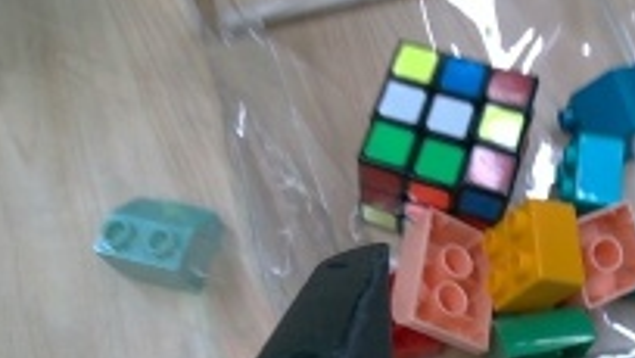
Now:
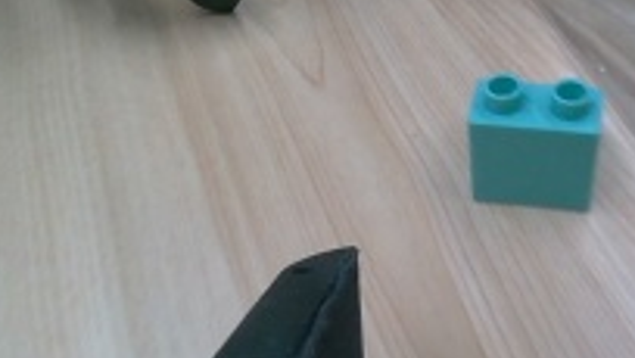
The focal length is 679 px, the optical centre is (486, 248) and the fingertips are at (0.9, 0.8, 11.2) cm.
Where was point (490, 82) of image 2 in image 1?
[107, 223]
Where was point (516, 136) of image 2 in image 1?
[126, 260]
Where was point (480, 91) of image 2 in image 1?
[106, 224]
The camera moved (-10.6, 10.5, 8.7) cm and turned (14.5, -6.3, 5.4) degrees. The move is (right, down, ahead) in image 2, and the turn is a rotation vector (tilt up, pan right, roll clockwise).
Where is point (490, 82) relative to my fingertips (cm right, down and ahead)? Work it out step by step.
In image 1: (107, 223)
Lens distortion: small
Corrected for the turn = (107, 223) rotated by (-14.5, 6.3, -5.4) degrees = (198, 426)
Parallax in y = 426 - 82 = 344 px
Pixels from centre = 426 - 248 = 178 px
Depth = (focal length × move down - pixels from centre × move ahead) / parallax = (679 × 10.5 - 178 × 8.7) / 344 = (7129.5 - 1548.6) / 344 = 5580.9 / 344 = 16.2 cm
Right of the camera = (x - centre x) × depth / focal length = (490 - 486) × 16.2 / 679 = 0.1 cm
Down from the camera = (y - centre y) × depth / focal length = (82 - 248) × 16.2 / 679 = -4.0 cm
From the fingertips = (right, down, depth) - fingertips = (0.1, -4.0, 16.2) - (0.9, 0.8, 11.2) = (-0.8, -4.8, 5.0) cm
Between the fingers? no
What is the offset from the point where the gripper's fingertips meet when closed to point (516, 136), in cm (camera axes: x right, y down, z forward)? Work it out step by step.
In image 1: (126, 260)
Lens distortion: small
Corrected for the turn = (126, 260) rotated by (-14.5, 6.3, -5.4) degrees = (215, 462)
Parallax in y = 462 - 136 = 326 px
Pixels from centre = 462 - 248 = 214 px
Depth = (focal length × move down - pixels from centre × move ahead) / parallax = (679 × 10.5 - 214 × 8.7) / 326 = (7129.5 - 1861.8) / 326 = 5267.7 / 326 = 16.2 cm
Right of the camera = (x - centre x) × depth / focal length = (516 - 486) × 16.2 / 679 = 0.7 cm
Down from the camera = (y - centre y) × depth / focal length = (136 - 248) × 16.2 / 679 = -2.7 cm
From the fingertips = (right, down, depth) - fingertips = (0.7, -2.7, 16.2) - (0.9, 0.8, 11.2) = (-0.2, -3.5, 5.0) cm
Between the fingers? no
